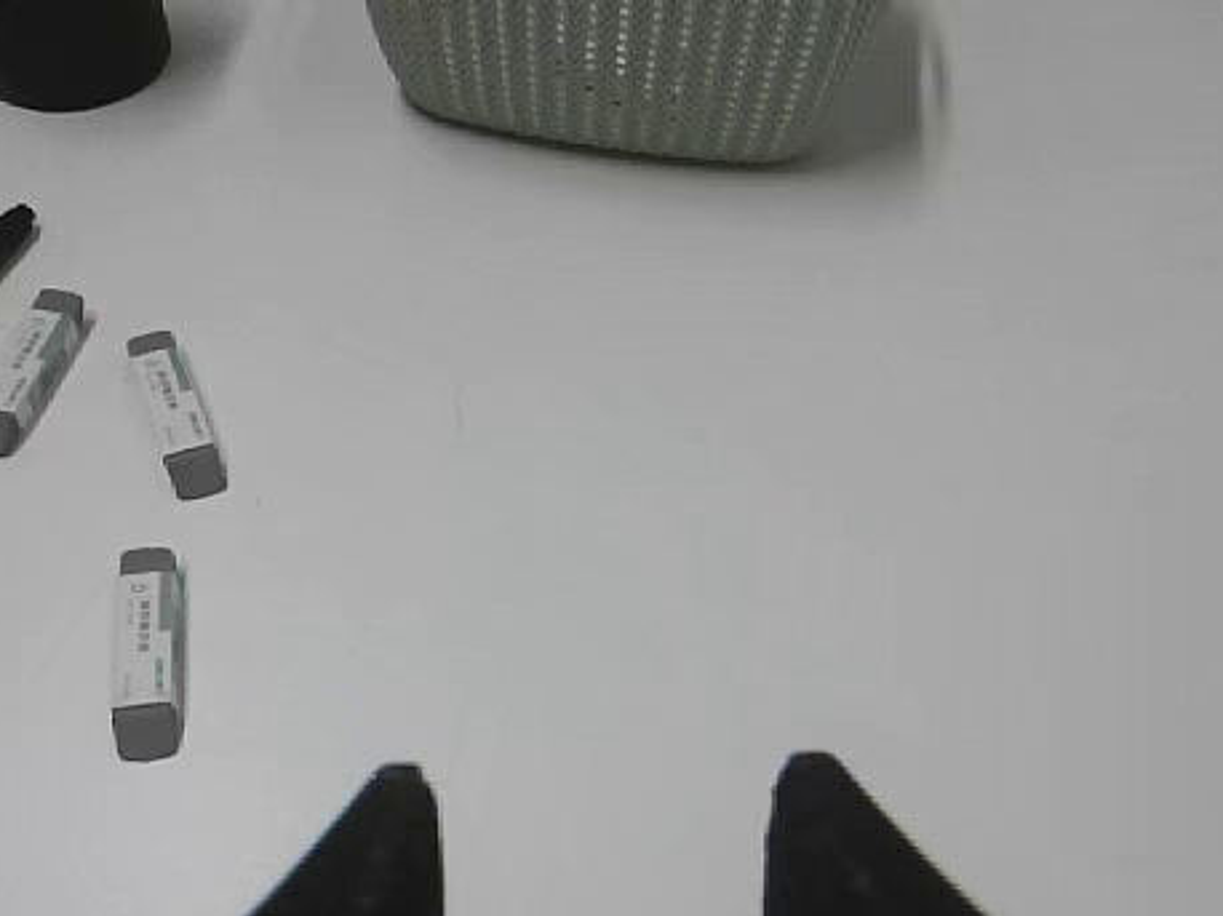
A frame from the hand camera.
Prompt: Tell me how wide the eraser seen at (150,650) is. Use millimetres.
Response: 18 millimetres.

